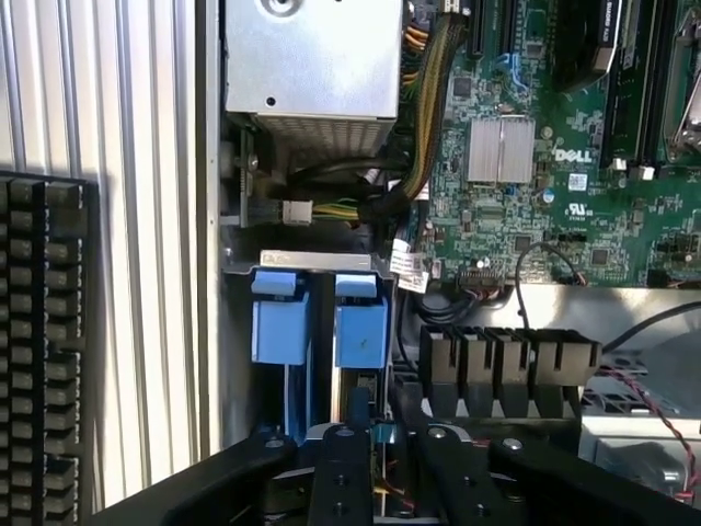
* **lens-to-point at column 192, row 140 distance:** 33 cm.
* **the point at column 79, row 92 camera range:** 32 cm.
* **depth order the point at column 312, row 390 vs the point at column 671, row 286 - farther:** The point at column 671, row 286.
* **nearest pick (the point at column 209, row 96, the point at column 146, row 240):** The point at column 209, row 96.
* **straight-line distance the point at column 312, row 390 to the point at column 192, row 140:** 21 cm.
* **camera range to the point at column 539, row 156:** 30 cm.
